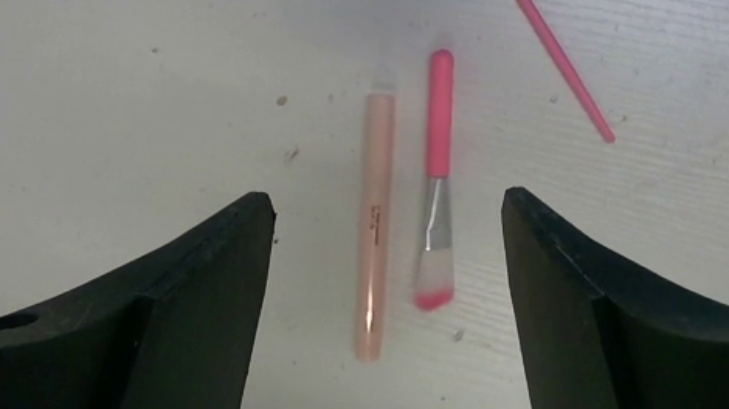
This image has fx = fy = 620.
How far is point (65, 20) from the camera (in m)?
0.310
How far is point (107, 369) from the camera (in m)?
0.068
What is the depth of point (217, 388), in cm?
10.6
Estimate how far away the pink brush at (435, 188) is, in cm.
29.8
